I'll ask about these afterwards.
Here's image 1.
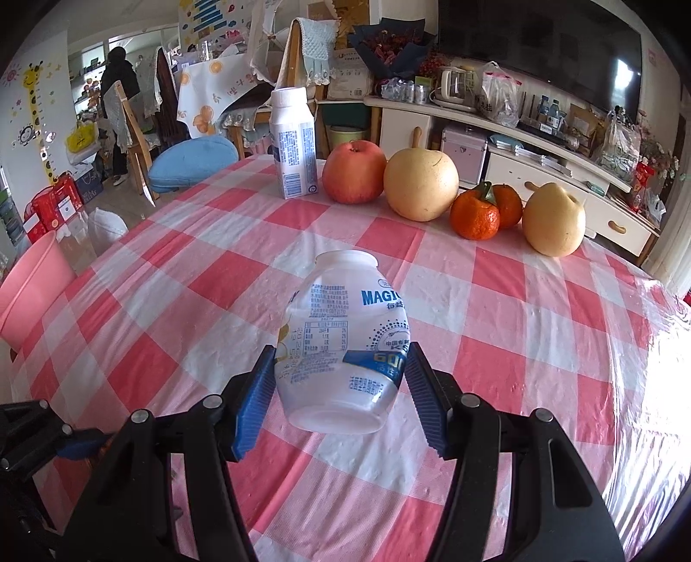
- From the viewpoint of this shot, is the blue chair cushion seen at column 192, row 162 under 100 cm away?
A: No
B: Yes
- B
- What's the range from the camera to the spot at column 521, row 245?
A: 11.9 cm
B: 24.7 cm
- B
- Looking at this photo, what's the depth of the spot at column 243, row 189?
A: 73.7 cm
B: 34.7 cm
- B
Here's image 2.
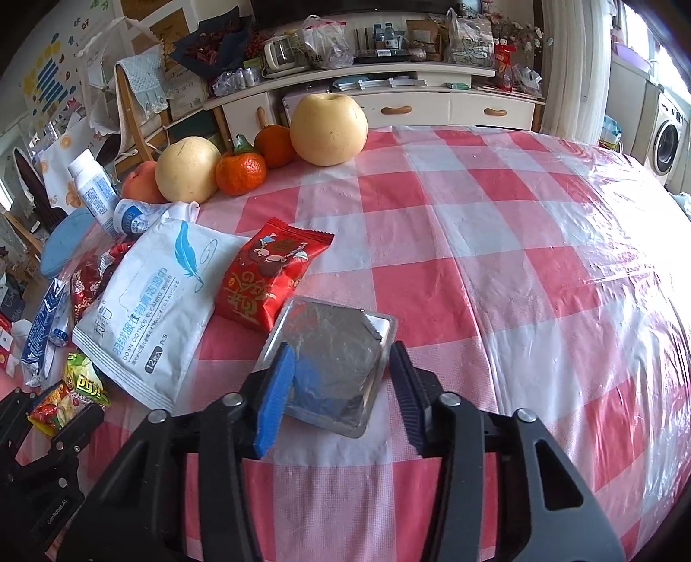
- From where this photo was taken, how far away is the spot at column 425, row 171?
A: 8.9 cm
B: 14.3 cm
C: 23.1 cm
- C
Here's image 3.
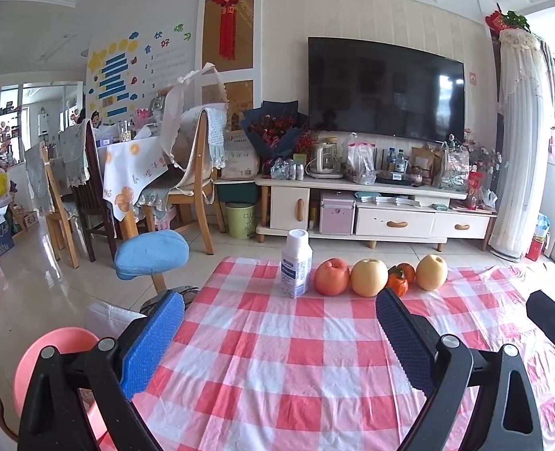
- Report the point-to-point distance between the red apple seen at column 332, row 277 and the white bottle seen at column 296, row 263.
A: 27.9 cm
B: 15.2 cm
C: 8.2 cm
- C
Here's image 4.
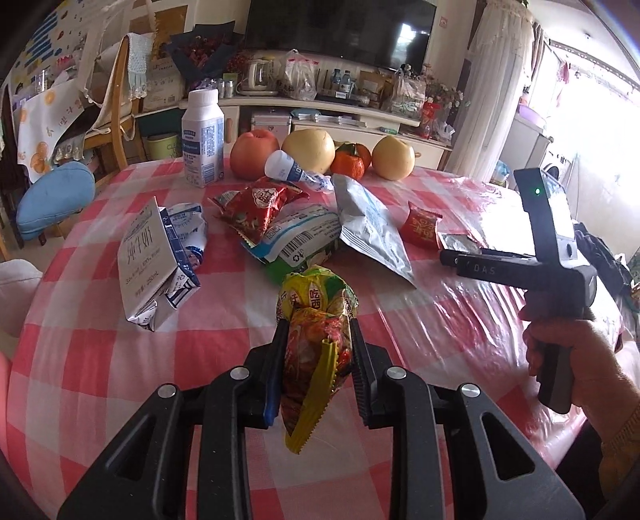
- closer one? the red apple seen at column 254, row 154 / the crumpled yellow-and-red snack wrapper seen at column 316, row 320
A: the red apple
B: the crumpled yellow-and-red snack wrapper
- B
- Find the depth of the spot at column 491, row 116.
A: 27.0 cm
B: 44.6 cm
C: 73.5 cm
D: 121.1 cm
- D
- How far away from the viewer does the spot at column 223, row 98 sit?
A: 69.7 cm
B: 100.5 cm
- B
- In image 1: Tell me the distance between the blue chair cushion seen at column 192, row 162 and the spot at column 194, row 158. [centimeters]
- 1.3 cm
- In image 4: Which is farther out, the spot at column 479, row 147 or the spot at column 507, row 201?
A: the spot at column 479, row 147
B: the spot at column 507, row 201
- A
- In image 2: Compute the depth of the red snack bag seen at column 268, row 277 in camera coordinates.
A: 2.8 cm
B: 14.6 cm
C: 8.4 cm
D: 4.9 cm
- B
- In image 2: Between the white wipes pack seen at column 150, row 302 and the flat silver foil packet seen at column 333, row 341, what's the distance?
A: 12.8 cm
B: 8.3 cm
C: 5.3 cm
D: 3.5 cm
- A
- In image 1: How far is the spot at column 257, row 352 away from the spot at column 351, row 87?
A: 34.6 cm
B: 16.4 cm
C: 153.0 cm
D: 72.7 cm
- C
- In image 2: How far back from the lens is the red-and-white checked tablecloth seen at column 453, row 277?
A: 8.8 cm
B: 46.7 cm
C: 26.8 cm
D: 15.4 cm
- D
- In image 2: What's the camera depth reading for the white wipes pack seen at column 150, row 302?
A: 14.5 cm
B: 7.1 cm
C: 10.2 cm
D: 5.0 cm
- A
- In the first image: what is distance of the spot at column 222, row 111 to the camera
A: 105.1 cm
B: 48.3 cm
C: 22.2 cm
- A
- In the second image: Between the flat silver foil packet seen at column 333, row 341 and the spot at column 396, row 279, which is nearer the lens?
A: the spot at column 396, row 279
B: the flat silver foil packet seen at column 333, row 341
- B
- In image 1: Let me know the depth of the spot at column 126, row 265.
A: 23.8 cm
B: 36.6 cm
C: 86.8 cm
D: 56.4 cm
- A
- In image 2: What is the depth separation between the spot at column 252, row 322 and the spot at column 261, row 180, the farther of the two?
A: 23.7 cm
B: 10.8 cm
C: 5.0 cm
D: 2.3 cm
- B
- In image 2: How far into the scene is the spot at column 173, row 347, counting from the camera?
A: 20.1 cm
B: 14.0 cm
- B
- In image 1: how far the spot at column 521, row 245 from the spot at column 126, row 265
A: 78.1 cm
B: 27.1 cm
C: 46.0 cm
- C
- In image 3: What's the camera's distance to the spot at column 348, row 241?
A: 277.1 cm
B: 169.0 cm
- B
